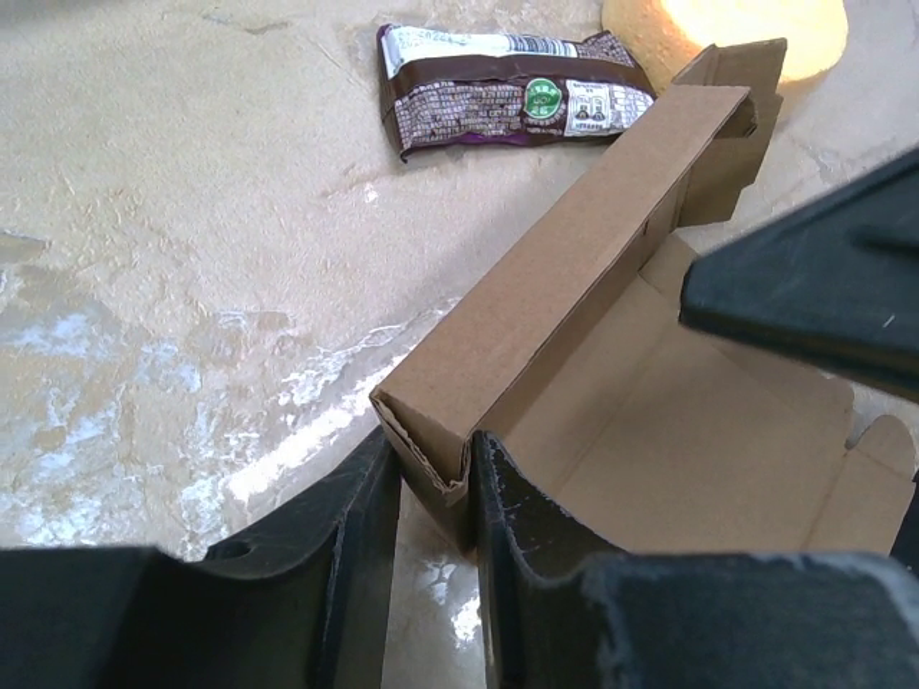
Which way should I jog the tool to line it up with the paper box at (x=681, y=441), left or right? Right, I think.
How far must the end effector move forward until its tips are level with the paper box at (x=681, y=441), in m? 0.029 meters along the approach axis.
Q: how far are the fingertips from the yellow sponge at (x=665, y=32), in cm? 20.0 centimeters in a straight line.
